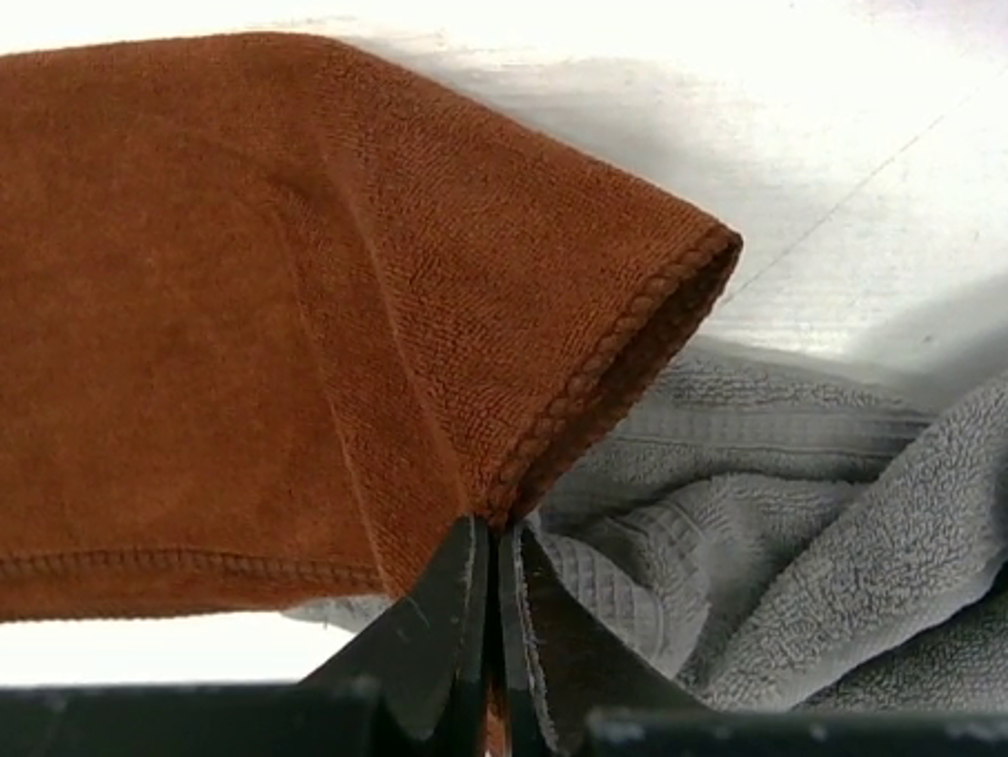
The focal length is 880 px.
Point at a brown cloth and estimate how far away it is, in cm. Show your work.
Pixel: (165, 328)
Edge pixels: (234, 37), (265, 609)
Size in the image = sqrt((265 - 234)**2 + (609 - 37)**2) = 573 px
Real size ~ 14.2 cm
Distance from the camera = focal length * real size / size in the image = 880 * 14.2 / 573 = 21.8 cm
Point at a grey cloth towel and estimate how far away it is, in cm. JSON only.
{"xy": [799, 539], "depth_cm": 20.8}
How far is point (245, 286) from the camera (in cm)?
21.2
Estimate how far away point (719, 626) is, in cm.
21.4
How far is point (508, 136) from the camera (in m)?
0.170
